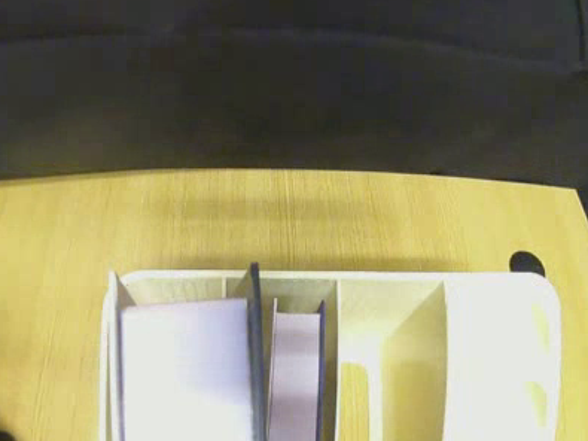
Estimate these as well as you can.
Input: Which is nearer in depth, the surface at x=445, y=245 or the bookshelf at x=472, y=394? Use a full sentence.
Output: For the surface at x=445, y=245 versus the bookshelf at x=472, y=394, closer to the camera is the bookshelf at x=472, y=394.
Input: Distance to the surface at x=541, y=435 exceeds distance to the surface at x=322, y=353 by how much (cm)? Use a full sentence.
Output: Relative to the camera, the surface at x=541, y=435 is deeper than the surface at x=322, y=353 by 4.7 cm.
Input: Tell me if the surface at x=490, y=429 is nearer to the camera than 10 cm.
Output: Nope
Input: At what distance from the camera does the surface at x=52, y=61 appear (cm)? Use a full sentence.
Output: The picture puts the surface at x=52, y=61 at a depth of 31.5 cm.
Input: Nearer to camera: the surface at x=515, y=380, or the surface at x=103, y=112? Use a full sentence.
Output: Of the surface at x=103, y=112 and the surface at x=515, y=380, the one nearer the lens is the surface at x=515, y=380.
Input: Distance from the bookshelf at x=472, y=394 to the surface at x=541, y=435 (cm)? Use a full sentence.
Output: The Euclidean distance from the surface at x=541, y=435 to the bookshelf at x=472, y=394 measures 7.6 cm.
